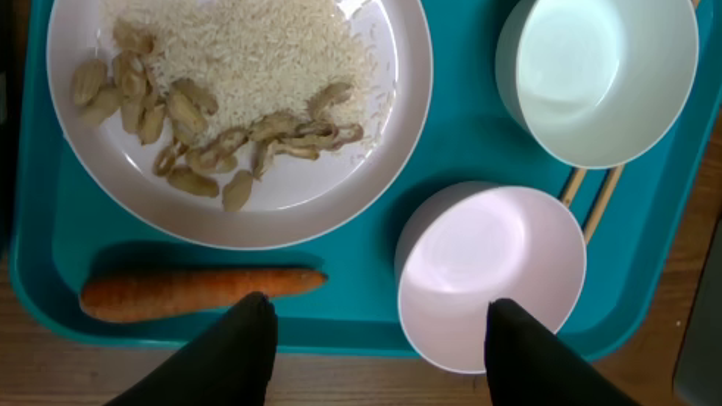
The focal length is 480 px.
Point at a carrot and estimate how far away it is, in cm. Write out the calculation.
Location: (127, 296)
Edges: (80, 299), (310, 291)
Size in pixels = sqrt((310 - 80)**2 + (299 - 291)**2) = 230 px
Real size ~ 11.9 cm
Distance = focal length * real size / size in pixels = 480 * 11.9 / 230 = 24.8 cm
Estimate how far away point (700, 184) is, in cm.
36.5
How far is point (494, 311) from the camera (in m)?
0.09
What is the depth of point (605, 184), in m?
0.33
